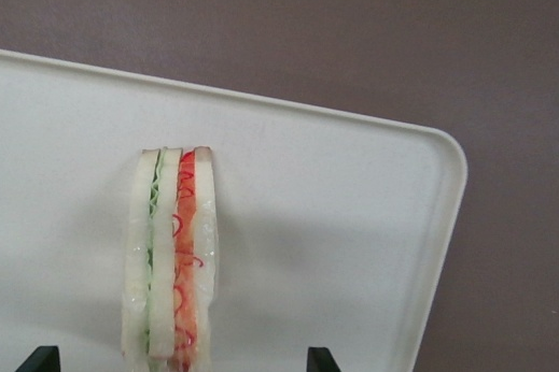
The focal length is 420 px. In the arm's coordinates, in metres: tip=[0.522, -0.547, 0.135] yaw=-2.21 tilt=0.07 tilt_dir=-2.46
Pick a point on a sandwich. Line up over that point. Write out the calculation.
Sandwich: pixel (168, 268)
Spot straight below the gripper: (187, 303)
Gap right in the image: about -0.009 m
Gap up in the image: about 0.017 m
Image right, in the arm's axes = (cos(yaw), sin(yaw)) = (cos(-2.21), sin(-2.21)) = (-0.597, -0.803)
Image up, in the arm's axes = (-sin(yaw), cos(yaw)) = (0.803, -0.597)
Move = gap right * image right + gap up * image up = -0.009 * (-0.597, -0.803) + 0.017 * (0.803, -0.597) = (0.019, -0.003) m
Goal = tip + move = (0.522, -0.547) + (0.019, -0.003) = (0.541, -0.550) m
Length of the move = sqrt(0.019^2 + (-0.003)^2) = 0.019 m
Lined up before the move (within 0.02 m)? 0.019 < 0.02, so yes
